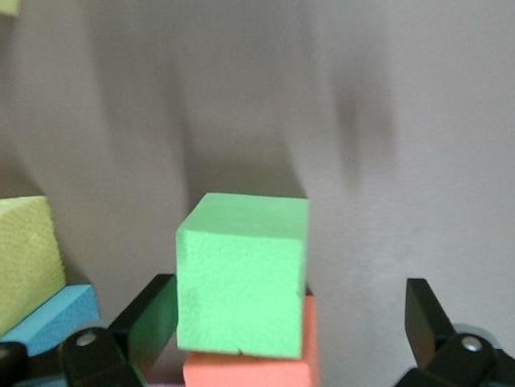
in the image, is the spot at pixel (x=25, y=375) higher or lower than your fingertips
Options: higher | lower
lower
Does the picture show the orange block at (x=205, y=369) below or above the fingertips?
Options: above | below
below
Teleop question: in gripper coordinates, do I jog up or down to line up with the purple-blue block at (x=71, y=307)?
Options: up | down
down
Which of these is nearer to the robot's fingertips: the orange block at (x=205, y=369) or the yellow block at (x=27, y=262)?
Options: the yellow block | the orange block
the orange block
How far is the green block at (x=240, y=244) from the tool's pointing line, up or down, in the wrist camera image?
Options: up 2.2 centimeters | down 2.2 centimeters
up 2.2 centimeters
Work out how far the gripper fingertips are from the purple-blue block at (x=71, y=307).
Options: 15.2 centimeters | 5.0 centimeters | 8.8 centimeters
15.2 centimeters
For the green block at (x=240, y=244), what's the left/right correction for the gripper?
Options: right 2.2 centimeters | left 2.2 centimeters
left 2.2 centimeters
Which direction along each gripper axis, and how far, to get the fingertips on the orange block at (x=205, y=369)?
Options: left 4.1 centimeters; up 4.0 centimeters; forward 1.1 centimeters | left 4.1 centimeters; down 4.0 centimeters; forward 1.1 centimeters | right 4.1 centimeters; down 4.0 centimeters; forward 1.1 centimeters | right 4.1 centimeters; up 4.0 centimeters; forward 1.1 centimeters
left 4.1 centimeters; down 4.0 centimeters; forward 1.1 centimeters
